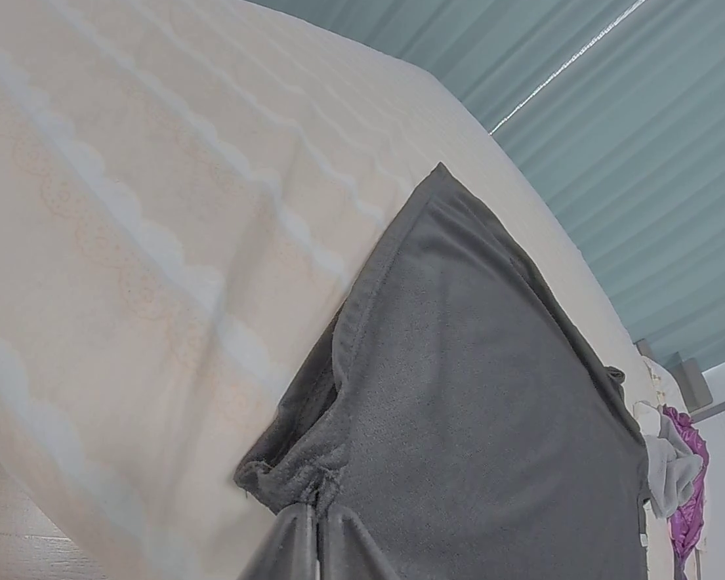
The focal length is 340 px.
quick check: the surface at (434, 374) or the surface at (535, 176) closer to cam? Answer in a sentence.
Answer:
From the camera's viewpoint, the closer of the surface at (434, 374) and the surface at (535, 176) is the surface at (434, 374).
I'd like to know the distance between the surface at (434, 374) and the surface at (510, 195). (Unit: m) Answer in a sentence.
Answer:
The estimated distance from the surface at (510, 195) to the surface at (434, 374) is 0.625 metres.
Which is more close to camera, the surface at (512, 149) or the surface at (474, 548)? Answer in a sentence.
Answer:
Between the surface at (512, 149) and the surface at (474, 548), the one closer to the camera is the surface at (474, 548).
